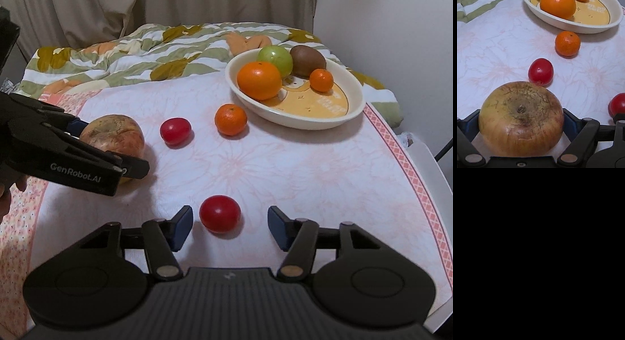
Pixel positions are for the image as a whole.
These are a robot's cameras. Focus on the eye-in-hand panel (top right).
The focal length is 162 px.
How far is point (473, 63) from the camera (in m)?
0.213
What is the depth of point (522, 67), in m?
0.210
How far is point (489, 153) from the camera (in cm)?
14.8
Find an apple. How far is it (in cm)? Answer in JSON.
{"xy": [521, 119], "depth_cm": 10.8}
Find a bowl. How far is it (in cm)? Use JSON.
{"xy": [572, 26], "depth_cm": 21.6}
